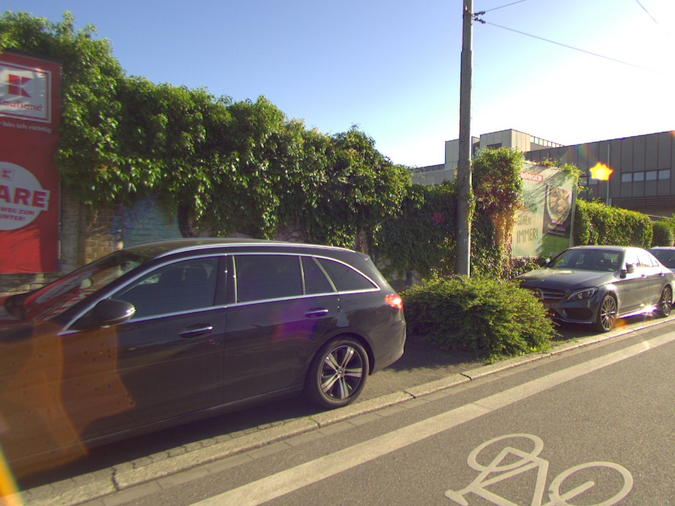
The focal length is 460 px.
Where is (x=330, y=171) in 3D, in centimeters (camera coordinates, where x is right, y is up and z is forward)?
(-12, 145, 846)

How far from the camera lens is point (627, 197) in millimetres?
51406

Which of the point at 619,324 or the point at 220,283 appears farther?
the point at 619,324

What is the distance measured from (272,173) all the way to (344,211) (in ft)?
5.56

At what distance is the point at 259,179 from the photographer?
7527 millimetres

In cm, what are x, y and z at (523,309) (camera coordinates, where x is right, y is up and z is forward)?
(268, -79, 647)

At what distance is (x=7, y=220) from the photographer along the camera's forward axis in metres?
5.85

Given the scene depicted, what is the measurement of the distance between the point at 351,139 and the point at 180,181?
11.5 feet

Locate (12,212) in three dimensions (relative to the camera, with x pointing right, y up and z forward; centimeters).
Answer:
(-392, 48, 587)

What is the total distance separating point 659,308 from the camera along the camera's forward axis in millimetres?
9112

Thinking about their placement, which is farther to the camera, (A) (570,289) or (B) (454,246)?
(B) (454,246)

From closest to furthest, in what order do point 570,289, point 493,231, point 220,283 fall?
point 220,283, point 570,289, point 493,231

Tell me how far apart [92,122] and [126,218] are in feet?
4.22

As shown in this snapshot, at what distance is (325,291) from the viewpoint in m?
4.17

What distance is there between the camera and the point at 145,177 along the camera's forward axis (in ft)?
21.2

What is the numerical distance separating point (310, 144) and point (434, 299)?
365cm

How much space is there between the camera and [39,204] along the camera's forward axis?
602cm

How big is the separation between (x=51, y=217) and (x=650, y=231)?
19815mm

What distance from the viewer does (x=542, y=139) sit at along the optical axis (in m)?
67.5

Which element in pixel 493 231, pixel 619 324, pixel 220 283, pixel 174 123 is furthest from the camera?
pixel 493 231

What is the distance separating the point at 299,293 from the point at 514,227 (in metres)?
9.57

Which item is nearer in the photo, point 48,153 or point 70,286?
point 70,286

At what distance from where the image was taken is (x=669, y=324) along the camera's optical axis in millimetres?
8122
